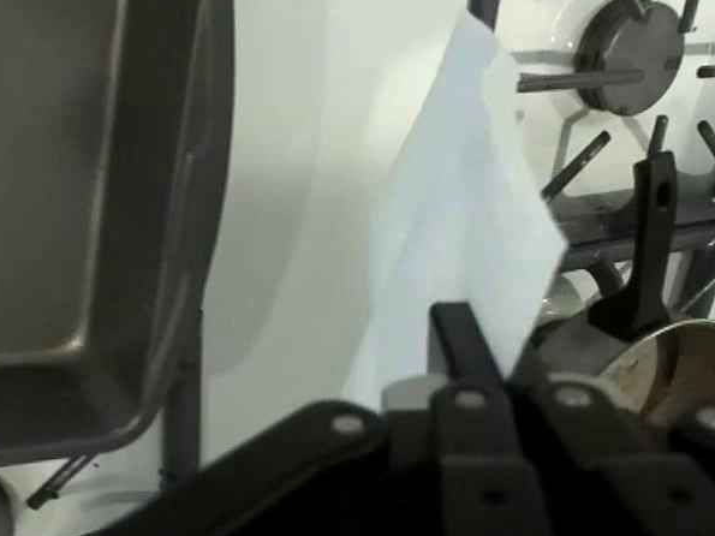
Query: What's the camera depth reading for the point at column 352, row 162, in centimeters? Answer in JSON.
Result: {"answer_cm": 45.7}
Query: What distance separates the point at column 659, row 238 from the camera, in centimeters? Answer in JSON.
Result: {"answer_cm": 48.4}
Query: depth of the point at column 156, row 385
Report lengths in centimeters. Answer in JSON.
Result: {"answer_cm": 35.8}
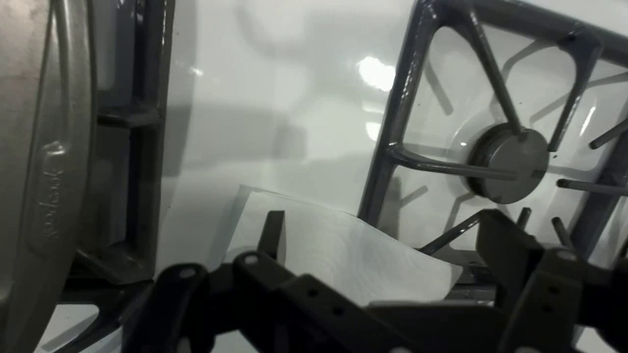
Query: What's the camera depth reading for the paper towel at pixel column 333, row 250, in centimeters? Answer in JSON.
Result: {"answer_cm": 28.3}
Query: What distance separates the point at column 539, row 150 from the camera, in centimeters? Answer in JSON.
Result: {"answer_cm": 30.3}
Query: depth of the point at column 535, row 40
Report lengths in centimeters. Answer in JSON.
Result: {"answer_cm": 27.4}
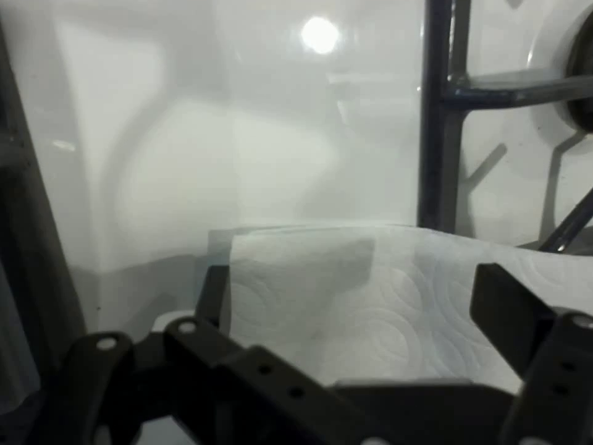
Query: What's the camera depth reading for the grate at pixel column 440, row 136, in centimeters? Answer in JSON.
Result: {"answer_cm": 18.9}
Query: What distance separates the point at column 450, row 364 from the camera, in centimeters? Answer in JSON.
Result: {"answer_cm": 19.3}
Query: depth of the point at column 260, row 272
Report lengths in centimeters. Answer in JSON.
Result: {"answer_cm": 17.6}
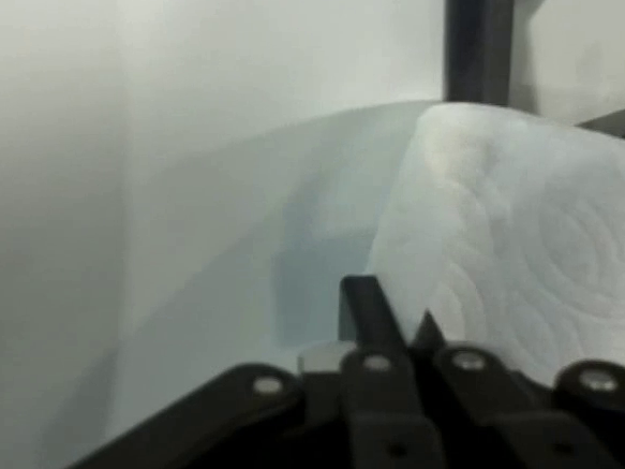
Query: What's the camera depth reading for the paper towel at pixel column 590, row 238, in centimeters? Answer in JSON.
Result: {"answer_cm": 17.0}
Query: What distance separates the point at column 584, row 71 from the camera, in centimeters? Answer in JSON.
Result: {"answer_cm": 26.9}
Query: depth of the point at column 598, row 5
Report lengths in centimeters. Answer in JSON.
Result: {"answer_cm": 25.9}
